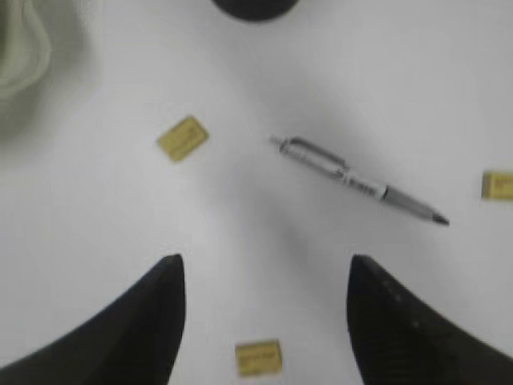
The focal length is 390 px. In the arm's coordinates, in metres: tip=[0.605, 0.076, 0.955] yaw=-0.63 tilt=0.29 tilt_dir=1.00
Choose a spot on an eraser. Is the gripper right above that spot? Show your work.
Eraser: at (258, 358)
Spot straight below the gripper: (264, 201)
Offset right in the picture ≈ -0.002 m
Offset up in the picture ≈ -0.121 m
Picture right, in the arm's axes = (cos(yaw), sin(yaw)) = (cos(-0.63), sin(-0.63)) = (0.808, -0.589)
Picture up, in the arm's axes = (-sin(yaw), cos(yaw)) = (0.589, 0.808)
Move = offset right × picture right + offset up × picture up = -0.002 × (0.808, -0.589) + (-0.121) × (0.589, 0.808) = (-0.073, -0.097) m
Target = tip + move = (0.605, 0.076) + (-0.073, -0.097) = (0.532, -0.021) m
Length of the move = √((-0.073)² + (-0.097)²) = 0.121 m
Lined up (within 0.02 m)? 0.121 ≥ 0.02, so no
